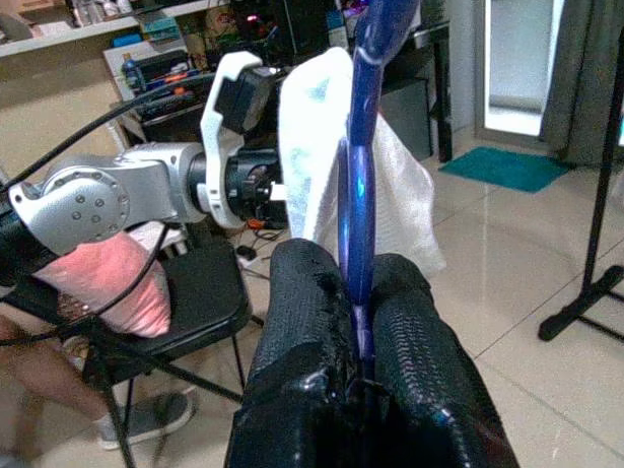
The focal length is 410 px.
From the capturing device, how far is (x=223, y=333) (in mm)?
907

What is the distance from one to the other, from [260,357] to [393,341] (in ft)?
0.071

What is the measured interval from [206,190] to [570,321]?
102.7cm

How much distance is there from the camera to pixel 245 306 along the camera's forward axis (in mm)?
919

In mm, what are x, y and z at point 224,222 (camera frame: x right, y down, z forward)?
(-69, -9, 323)

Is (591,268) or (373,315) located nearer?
(373,315)

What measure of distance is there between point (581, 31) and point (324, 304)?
5.434 feet

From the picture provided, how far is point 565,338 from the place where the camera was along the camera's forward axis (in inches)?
39.37

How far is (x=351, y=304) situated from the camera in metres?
0.080

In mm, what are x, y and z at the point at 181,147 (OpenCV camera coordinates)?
(-102, -67, 317)

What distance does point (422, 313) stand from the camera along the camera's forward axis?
7.2cm

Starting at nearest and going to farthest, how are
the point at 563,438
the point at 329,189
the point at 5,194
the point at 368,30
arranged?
the point at 368,30 → the point at 329,189 → the point at 5,194 → the point at 563,438

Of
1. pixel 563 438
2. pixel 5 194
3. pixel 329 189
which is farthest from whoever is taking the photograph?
pixel 563 438

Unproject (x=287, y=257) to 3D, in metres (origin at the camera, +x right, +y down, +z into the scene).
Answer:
(-0.005, 0.005, 0.084)

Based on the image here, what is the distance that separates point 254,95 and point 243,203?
7.9 cm

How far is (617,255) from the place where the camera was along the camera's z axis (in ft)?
3.836

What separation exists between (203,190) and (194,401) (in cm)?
96.3

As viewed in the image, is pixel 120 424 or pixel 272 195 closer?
pixel 272 195

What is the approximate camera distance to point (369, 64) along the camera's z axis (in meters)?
0.075

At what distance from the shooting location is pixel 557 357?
0.971 metres

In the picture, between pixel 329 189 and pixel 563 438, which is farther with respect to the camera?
pixel 563 438

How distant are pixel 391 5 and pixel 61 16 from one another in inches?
69.23

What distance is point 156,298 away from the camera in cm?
90.6
